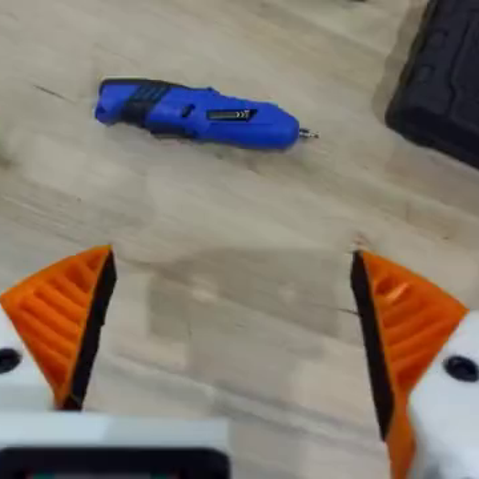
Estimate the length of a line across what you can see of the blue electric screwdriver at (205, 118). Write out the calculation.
True size ≈ 5.4 cm
Edges: (203, 140), (210, 88)
Size in the image = √((210 − 203)² + (140 − 88)²) = 52 px
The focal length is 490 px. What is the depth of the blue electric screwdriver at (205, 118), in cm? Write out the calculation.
Depth = focal length × true size ÷ size in the image = 490 × 5.4 ÷ 52 = 50.9 cm
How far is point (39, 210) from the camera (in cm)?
49.0
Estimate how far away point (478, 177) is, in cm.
55.7
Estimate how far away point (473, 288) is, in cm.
54.8
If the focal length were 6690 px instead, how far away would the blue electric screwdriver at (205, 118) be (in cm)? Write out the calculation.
Depth = focal length × true size ÷ size in the image = 6690 × 5.4 ÷ 52 = 694.7 cm
